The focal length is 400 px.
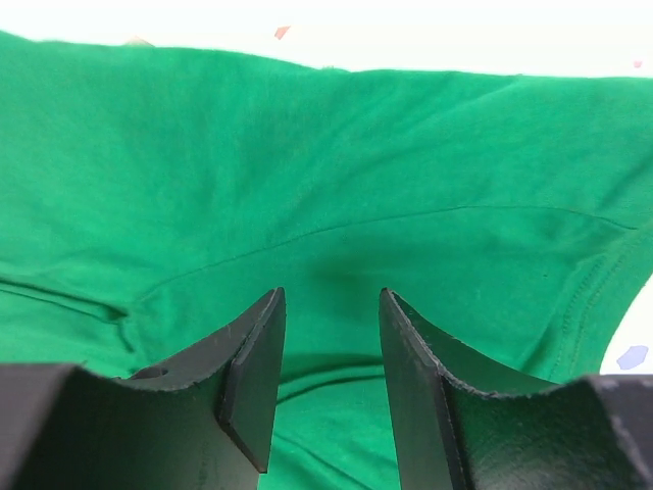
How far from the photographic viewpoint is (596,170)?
157 millimetres

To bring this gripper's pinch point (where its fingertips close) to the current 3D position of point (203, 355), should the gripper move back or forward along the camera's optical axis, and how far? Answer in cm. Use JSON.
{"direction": "back", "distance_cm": 6.4}

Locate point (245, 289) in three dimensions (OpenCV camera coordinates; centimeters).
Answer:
(-4.0, 1.7, 18.2)

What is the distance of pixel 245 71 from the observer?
0.153 m

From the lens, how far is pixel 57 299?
0.606 feet

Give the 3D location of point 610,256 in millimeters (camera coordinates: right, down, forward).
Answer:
(120, 2, 172)

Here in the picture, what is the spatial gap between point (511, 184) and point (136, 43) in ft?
0.529

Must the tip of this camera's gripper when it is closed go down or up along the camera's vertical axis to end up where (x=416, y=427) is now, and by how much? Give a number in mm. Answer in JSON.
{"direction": "down", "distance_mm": 19}

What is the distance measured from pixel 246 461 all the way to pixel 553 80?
16.4 centimetres

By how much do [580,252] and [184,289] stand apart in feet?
0.573

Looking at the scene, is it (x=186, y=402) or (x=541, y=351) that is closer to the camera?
(x=186, y=402)

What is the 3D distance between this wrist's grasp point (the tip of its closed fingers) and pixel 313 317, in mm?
39

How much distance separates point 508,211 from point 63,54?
0.183 m

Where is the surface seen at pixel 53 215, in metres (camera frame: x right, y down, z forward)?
(-0.119, -0.015, 0.168)

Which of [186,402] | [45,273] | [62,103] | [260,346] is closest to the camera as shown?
[186,402]

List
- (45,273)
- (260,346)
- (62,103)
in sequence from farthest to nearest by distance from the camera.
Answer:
(45,273)
(62,103)
(260,346)

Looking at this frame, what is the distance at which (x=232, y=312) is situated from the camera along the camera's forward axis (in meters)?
0.185

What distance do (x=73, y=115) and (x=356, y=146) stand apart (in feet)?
0.366

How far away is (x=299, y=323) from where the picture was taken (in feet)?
0.609

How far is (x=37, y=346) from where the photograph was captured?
192 millimetres

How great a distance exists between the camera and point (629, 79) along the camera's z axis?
0.149m

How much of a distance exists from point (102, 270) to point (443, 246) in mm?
150

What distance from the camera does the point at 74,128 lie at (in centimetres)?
15.7

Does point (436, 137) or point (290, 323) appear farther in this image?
point (290, 323)

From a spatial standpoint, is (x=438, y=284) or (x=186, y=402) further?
(x=438, y=284)

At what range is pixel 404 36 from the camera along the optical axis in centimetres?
15.6

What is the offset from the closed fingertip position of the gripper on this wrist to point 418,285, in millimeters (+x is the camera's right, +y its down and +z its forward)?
(39, -3, 30)
